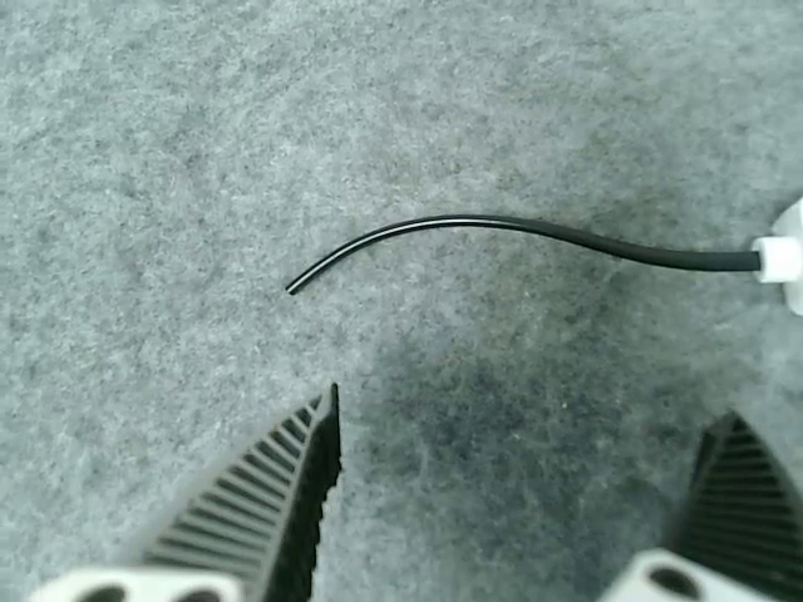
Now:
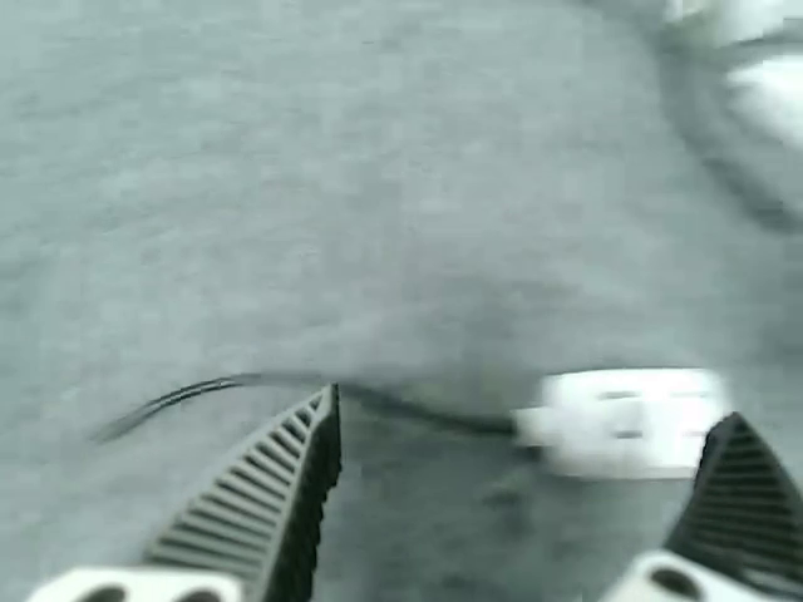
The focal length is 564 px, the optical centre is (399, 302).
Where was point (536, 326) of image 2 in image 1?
[773, 138]
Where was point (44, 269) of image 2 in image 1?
[205, 120]
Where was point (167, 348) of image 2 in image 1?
[337, 194]
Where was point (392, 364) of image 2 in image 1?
[587, 196]
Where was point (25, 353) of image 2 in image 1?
[202, 208]
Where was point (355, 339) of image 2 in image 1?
[541, 170]
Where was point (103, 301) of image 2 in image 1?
[267, 150]
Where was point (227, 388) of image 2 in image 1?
[404, 233]
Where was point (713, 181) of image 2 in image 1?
out of view
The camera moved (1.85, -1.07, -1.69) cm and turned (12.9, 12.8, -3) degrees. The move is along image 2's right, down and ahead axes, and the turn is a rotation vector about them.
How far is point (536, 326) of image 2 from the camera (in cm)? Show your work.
Same point in image 1: (773, 138)
Lens distortion: small
Corrected for the turn = (773, 138) rotated by (-12.9, -12.8, 3) degrees = (608, 294)
Shift in x = 608 - 536 = 72 px
Pixels from centre = 608 - 399 = 209 px
Depth = (focal length · move right - pixels from centre · move ahead) / shift = (564 · 1.85 - 209 · (-1.69)) / 72 = (1043.4 - (-353.21)) / 72 = 1396.61 / 72 = 19.4 cm
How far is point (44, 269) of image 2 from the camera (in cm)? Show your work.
Same point in image 1: (205, 120)
Lens distortion: small
Corrected for the turn = (205, 120) rotated by (-12.9, -12.8, 3) degrees = (71, 228)
Shift in y = 228 - 269 = -41 px
Pixels from centre = 228 - 302 = -74 px
Depth = (focal length · move down - pixels from centre · move ahead) / shift = (564 · (-1.07) - (-74) · (-1.69)) / (-41) = (-603.48 - 125.06) / (-41) = -728.54 / (-41) = 17.8 cm
